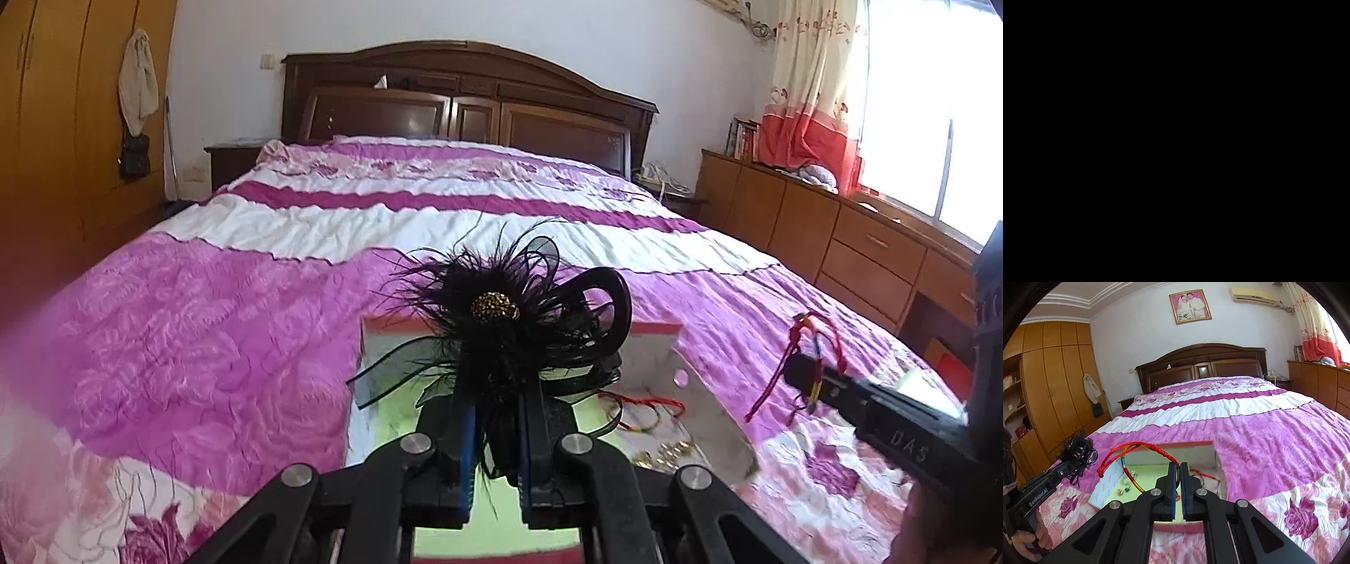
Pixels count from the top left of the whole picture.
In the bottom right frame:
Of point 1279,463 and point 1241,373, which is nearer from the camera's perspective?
point 1279,463

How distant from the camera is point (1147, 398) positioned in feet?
4.694

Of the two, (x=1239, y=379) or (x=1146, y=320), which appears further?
(x=1146, y=320)

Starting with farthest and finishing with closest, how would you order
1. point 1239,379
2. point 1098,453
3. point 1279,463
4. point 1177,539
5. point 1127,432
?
point 1239,379 → point 1127,432 → point 1098,453 → point 1279,463 → point 1177,539

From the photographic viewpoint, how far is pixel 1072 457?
14.6 centimetres

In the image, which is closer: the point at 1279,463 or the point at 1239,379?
the point at 1279,463

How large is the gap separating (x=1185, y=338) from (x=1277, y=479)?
2.056 m

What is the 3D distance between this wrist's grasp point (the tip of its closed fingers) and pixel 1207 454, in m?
0.164

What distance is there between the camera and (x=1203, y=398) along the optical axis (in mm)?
918

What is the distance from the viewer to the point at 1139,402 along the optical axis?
4.516 feet

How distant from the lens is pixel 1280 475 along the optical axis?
214mm

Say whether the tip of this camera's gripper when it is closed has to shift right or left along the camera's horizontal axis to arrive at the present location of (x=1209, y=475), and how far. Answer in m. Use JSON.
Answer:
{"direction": "right", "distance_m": 0.071}

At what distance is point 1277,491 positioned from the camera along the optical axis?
0.608 ft

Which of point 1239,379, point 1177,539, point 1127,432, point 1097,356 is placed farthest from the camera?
point 1097,356

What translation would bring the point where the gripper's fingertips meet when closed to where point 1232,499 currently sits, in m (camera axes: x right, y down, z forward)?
(0.102, 0.087, 0.082)

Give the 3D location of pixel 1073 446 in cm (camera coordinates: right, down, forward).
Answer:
(-14.4, 2.0, 14.5)

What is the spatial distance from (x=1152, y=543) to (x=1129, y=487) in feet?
0.540

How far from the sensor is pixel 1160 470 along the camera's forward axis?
325mm

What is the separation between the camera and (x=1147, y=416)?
83.6 cm

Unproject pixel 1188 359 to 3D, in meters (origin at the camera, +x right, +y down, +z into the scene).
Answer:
(0.168, -1.079, 1.736)

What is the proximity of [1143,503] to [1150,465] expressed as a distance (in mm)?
276

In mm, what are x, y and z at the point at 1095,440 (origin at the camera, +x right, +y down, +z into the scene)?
(-451, 42, 635)

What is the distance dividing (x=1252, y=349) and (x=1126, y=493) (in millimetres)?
2175

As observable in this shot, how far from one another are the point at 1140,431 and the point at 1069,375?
6.522ft

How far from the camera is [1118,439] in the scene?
0.600m

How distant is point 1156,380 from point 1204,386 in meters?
0.886

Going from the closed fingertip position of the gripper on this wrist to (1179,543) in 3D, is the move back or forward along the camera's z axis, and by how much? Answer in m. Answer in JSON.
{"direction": "forward", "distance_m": 0.030}
